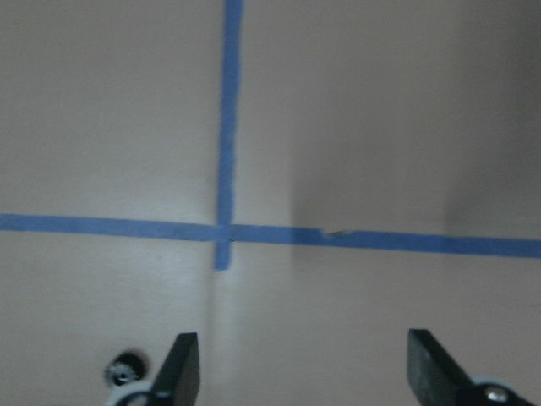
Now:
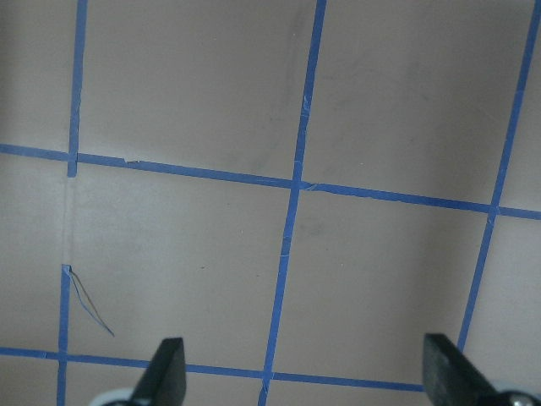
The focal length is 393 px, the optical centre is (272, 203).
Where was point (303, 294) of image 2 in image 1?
out of view
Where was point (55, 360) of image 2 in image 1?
out of view
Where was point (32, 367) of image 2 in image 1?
out of view
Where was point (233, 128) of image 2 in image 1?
out of view
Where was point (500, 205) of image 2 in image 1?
out of view
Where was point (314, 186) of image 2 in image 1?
out of view
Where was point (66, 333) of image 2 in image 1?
out of view
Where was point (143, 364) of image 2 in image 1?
out of view
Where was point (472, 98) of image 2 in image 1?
out of view
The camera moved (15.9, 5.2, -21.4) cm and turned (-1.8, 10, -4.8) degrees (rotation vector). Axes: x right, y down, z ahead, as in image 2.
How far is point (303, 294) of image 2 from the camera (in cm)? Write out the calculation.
In image 1: out of view, so can't triangulate
Estimated depth ≈ 47.2 cm
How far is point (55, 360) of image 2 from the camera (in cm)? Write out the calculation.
In image 1: out of view, so can't triangulate
Estimated depth ≈ 46.8 cm
